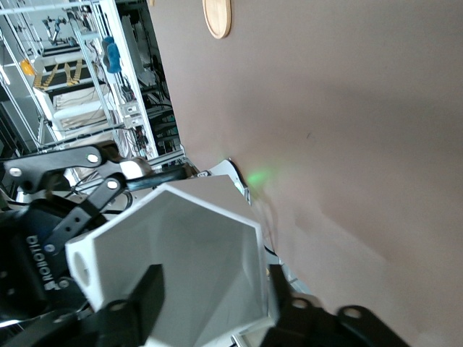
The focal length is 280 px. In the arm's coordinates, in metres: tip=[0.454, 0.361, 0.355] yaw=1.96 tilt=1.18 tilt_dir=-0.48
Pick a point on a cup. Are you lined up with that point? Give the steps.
Cup: at (196, 253)
Going straight down, the gripper lands at: (248, 259)
Gap right in the picture ≈ -0.024 m
Gap up in the picture ≈ -0.009 m, after correcting for the viewing angle (in raw pixels, the point is above the landing spot)
Picture right, in the arm's axes = (cos(yaw), sin(yaw)) = (cos(1.96), sin(1.96)) = (-0.379, 0.925)
Picture up, in the arm's axes = (-sin(yaw), cos(yaw)) = (-0.925, -0.379)
Move = gap right × picture right + gap up × picture up = -0.024 × (-0.379, 0.925) + (-0.009) × (-0.925, -0.379) = (0.017, -0.019) m
New position = tip + move = (0.454, 0.361) + (0.017, -0.019) = (0.471, 0.342) m
Length of the move = √(0.017² + (-0.019)²) = 0.025 m
Lined up (within 0.02 m)? 0.025 ≥ 0.02, so no
